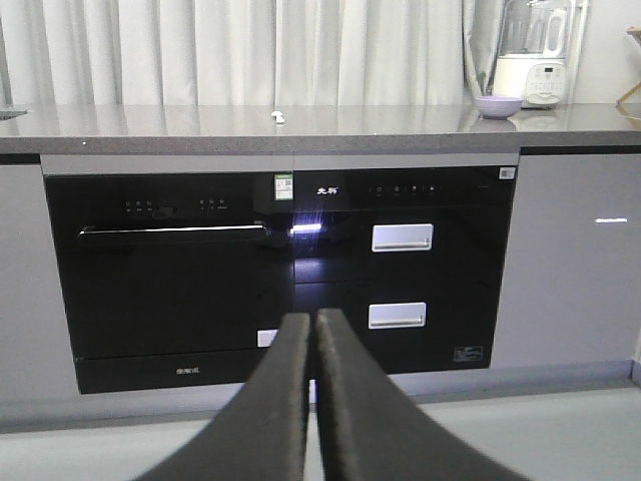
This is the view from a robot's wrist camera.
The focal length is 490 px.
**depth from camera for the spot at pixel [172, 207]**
4.0 ft.

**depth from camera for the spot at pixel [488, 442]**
4.5 ft.

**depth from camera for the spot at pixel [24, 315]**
4.1 ft.

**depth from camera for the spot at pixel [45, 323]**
4.2 ft.

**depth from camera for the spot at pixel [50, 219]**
3.9 ft.

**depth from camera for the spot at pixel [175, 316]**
4.3 ft.

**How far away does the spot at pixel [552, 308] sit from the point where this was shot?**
About 4.8 ft.

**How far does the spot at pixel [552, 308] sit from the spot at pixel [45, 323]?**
About 4.6 ft apart.

